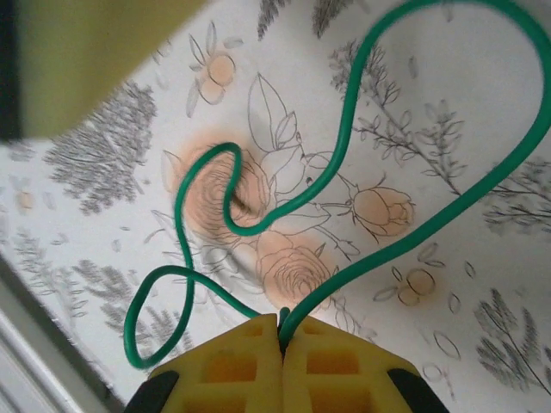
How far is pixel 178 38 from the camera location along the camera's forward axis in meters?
0.118

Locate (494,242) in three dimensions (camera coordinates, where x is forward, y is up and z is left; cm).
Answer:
(9.9, -1.1, -6.5)

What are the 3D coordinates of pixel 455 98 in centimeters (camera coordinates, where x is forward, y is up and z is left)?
(9.6, 3.1, -5.1)

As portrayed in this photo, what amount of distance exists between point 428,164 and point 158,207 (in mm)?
99

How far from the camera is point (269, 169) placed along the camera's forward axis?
0.116 meters

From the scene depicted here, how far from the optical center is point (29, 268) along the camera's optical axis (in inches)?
6.39

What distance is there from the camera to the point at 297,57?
10.7 centimetres

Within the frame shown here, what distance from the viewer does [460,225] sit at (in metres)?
0.101

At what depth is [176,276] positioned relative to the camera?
0.136 m

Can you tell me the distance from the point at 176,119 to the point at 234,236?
0.048 metres

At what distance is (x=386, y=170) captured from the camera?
10.5 cm

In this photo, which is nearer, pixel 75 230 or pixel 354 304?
pixel 354 304

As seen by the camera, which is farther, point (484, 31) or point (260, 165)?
point (260, 165)

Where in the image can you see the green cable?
(347, 130)

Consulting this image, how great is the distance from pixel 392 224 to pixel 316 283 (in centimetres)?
3.3

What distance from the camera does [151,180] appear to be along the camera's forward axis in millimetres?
132

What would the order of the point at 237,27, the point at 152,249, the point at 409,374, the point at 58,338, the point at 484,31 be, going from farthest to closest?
the point at 58,338
the point at 152,249
the point at 237,27
the point at 484,31
the point at 409,374

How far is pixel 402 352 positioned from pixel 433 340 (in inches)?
0.44
